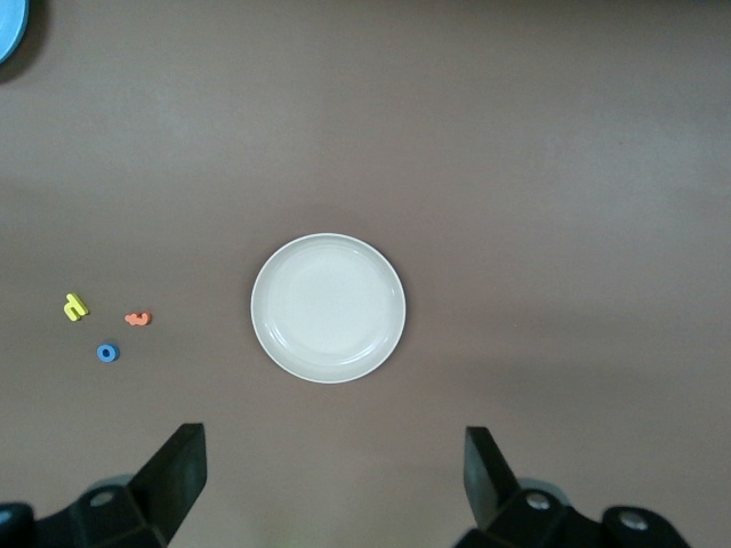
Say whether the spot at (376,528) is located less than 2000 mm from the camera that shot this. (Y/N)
Y
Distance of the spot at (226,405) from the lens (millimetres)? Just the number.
622
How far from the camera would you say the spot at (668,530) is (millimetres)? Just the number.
94
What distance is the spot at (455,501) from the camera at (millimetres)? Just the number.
640
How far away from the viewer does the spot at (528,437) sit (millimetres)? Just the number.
620
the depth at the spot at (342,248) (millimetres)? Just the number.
569
